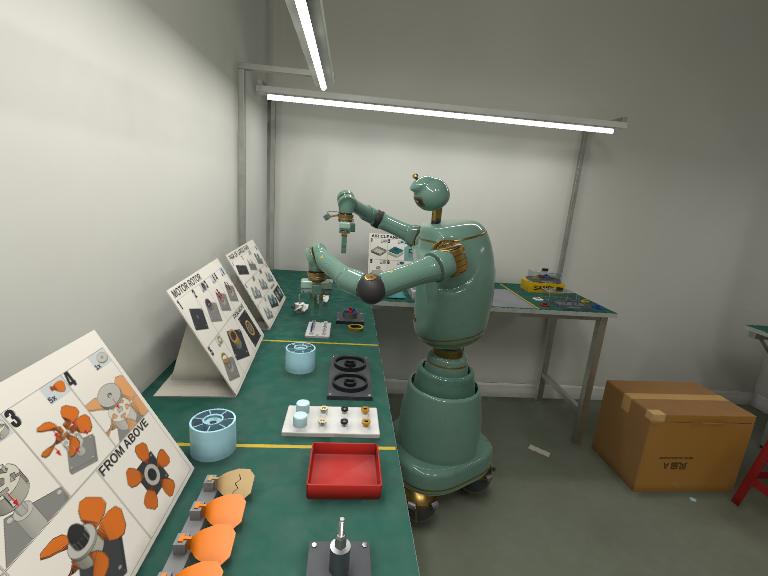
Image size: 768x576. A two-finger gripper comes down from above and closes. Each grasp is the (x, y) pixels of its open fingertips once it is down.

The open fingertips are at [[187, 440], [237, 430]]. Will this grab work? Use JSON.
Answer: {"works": true}

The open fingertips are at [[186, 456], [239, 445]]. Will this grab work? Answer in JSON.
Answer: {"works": false, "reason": "slips"}

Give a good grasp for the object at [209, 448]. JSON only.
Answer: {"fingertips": [[187, 437], [237, 429]]}

